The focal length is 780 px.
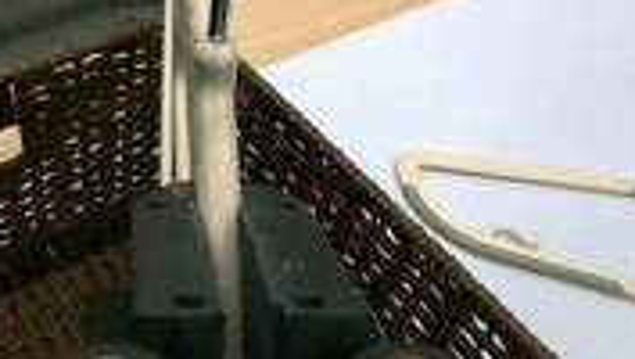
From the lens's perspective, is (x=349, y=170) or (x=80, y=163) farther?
(x=80, y=163)

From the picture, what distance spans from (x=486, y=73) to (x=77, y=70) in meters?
0.311

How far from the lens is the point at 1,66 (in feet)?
4.653

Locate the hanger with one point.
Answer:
[209, 105]

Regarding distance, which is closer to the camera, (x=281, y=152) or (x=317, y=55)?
(x=281, y=152)

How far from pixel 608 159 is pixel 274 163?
0.262 metres

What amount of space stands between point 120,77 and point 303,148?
0.095 m

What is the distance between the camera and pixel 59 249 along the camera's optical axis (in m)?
0.379

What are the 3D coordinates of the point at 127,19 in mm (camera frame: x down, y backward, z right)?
(-332, -1576, -393)

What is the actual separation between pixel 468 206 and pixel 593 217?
71 mm

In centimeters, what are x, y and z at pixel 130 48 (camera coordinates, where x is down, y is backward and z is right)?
(-5.8, -33.9, -8.3)

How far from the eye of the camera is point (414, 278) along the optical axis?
294 mm

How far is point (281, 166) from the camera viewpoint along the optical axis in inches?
13.08

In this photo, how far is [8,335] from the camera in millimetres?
343

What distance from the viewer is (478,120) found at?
0.520m

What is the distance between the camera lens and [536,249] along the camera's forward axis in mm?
454

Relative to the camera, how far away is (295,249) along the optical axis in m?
0.092
